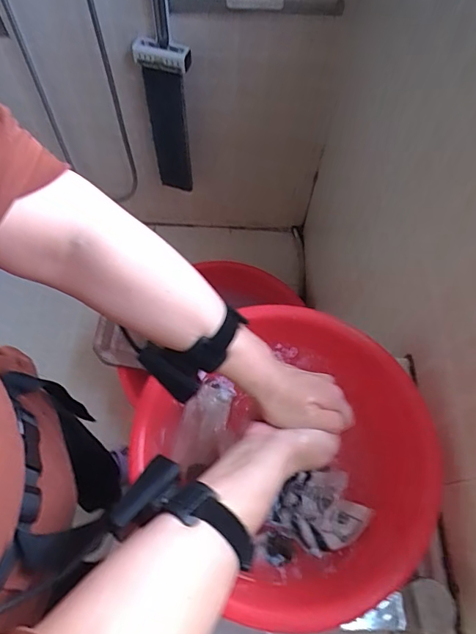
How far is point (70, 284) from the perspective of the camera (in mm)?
344

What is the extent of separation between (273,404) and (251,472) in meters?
0.076

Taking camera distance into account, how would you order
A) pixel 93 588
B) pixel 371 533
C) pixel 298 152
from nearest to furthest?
pixel 93 588 → pixel 371 533 → pixel 298 152

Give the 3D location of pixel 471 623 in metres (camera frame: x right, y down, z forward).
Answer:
(0.243, 0.319, 0.467)

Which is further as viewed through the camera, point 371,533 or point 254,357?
point 371,533

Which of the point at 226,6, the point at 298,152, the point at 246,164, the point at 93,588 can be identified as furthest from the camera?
the point at 246,164

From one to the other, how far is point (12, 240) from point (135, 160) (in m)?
1.182

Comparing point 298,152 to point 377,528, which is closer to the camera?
point 377,528

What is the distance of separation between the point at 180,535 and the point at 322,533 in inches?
10.09

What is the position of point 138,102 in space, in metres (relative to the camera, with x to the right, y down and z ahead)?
(-0.281, -0.609, 1.216)

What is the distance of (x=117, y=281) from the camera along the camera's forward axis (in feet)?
1.124

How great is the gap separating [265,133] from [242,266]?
0.400 metres

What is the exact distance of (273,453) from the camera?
39.4 centimetres

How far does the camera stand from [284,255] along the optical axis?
5.597 feet

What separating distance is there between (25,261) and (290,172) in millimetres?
1195

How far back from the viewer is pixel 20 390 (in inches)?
16.92

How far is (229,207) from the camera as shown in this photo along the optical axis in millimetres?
1615

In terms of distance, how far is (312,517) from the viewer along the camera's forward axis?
1.717 ft

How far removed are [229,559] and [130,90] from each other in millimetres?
1218

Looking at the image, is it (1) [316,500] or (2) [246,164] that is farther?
(2) [246,164]

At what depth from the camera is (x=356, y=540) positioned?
1.685 feet

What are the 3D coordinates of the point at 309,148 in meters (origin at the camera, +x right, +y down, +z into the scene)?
(0.204, -0.485, 1.240)

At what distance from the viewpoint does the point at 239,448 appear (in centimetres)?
41.1
